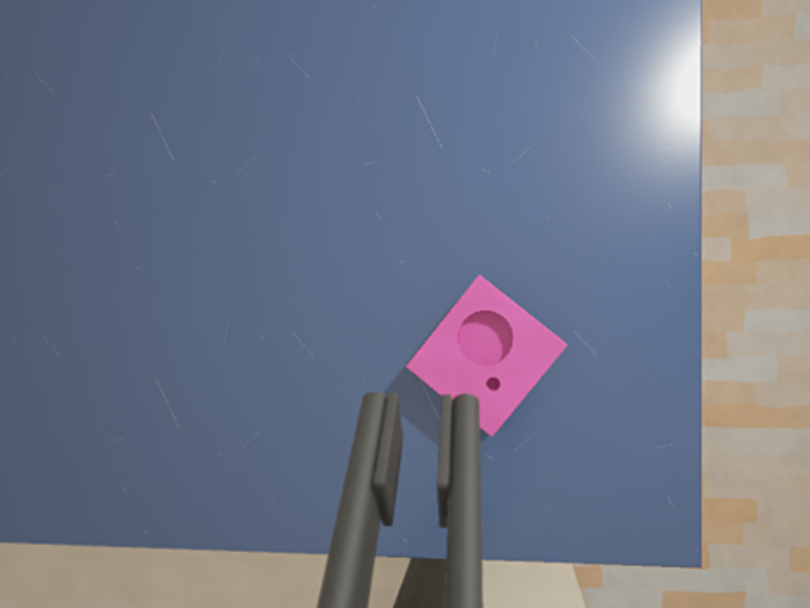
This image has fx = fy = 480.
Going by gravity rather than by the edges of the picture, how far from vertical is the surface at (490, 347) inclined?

About 90°.

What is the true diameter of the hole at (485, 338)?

About 4 centimetres.

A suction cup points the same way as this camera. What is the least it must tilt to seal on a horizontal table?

About 11°.

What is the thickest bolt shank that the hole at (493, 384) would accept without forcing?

About 1 centimetre.

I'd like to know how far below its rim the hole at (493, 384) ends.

About 1 centimetre.

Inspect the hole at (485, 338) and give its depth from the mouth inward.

About 1 centimetre.

